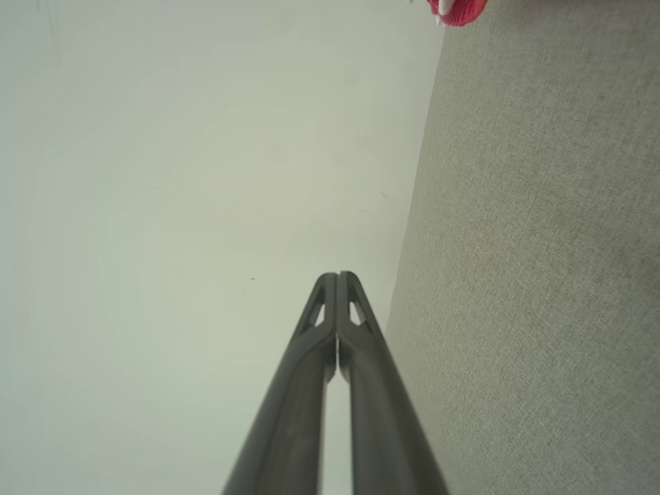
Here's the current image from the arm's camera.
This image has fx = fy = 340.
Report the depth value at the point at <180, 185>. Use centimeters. roughly 49.8 centimeters
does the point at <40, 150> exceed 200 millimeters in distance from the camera yes
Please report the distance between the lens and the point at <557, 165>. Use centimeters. roughly 18.0 centimeters
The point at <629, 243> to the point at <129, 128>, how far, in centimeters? roughly 55.4 centimeters
